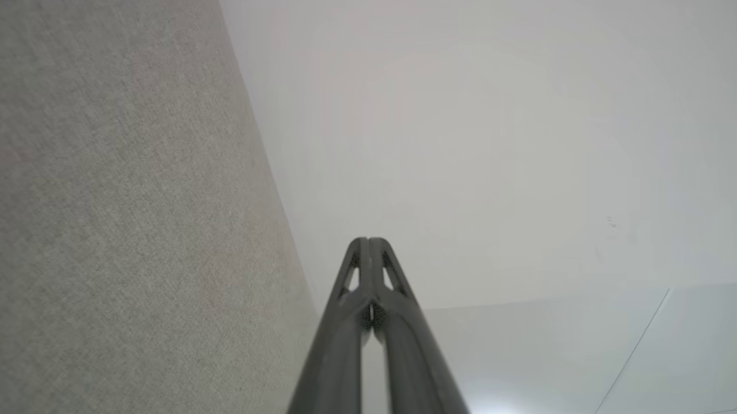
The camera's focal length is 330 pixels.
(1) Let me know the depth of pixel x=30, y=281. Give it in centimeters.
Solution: The camera is 13.3 cm from pixel x=30, y=281.
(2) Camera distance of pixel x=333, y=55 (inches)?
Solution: Around 19.9 in.
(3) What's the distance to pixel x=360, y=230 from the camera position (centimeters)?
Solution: Close to 71.7 cm.
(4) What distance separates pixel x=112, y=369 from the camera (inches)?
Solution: Roughly 6.6 in.
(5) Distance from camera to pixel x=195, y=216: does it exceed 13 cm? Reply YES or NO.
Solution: YES
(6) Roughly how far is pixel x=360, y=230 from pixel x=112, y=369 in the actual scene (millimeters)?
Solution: ~562 mm
